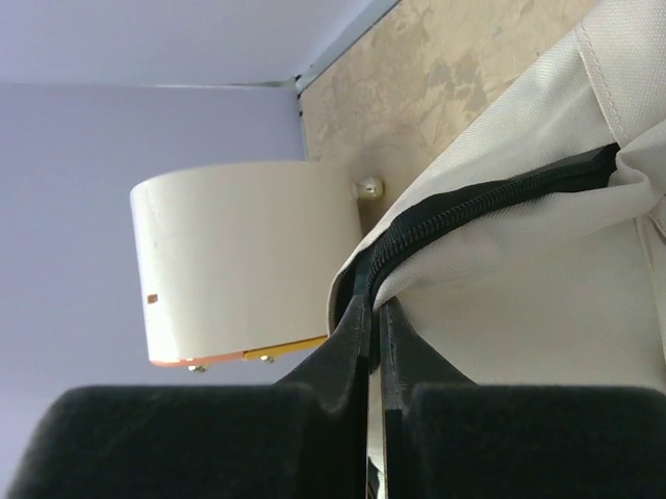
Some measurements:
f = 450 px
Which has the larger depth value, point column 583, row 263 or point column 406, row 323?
point column 583, row 263
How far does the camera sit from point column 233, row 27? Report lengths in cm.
54.1
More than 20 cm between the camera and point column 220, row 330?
Yes.
